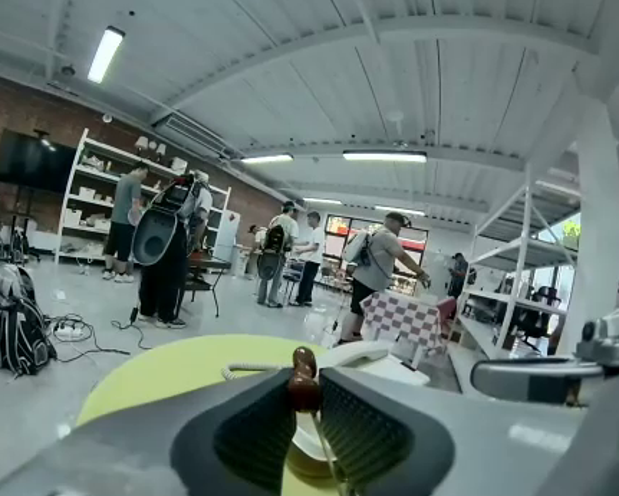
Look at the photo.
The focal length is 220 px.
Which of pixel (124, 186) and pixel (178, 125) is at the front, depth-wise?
I'd say pixel (124, 186).
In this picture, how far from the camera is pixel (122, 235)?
The depth is 2.22 meters.
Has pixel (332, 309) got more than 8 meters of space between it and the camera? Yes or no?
No
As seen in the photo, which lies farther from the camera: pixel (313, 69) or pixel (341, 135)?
My answer is pixel (341, 135).
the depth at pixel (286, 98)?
The depth is 2.34 meters.
